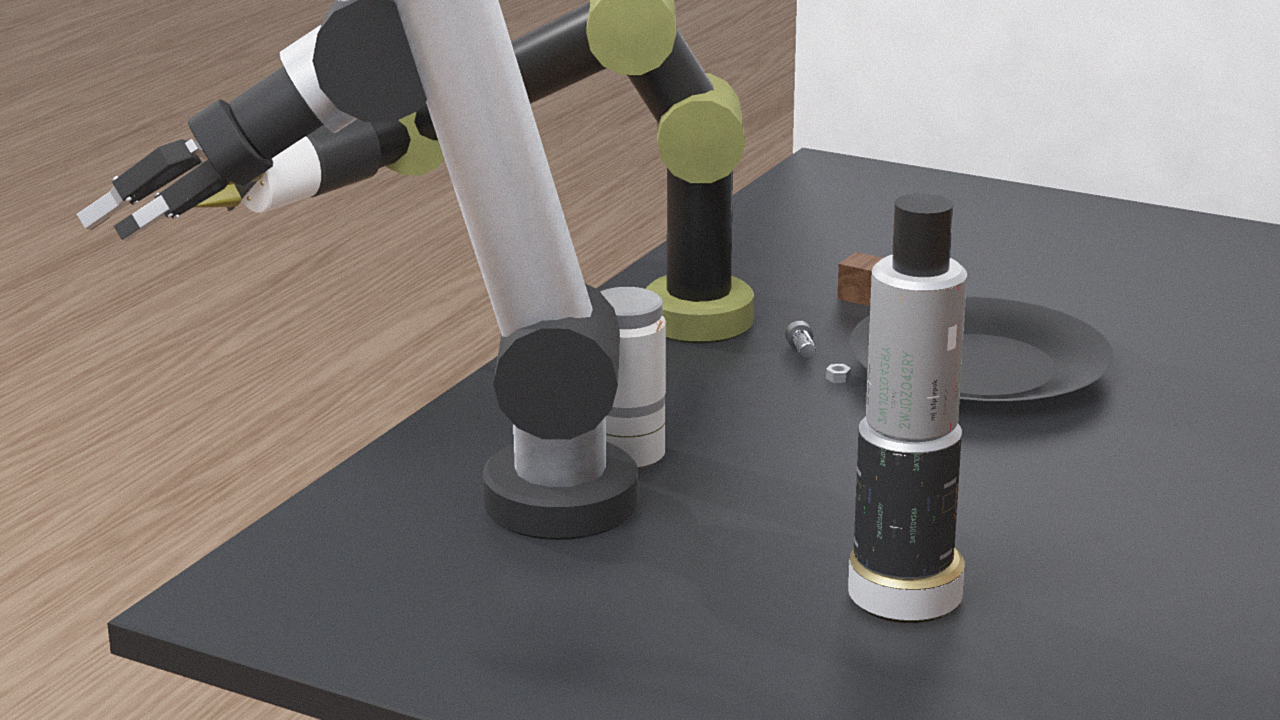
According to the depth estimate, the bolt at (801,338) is 2.07 m from the camera.
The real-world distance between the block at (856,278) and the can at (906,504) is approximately 0.62 m.
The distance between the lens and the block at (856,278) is 2.19 m.
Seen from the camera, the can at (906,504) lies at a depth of 1.59 m.
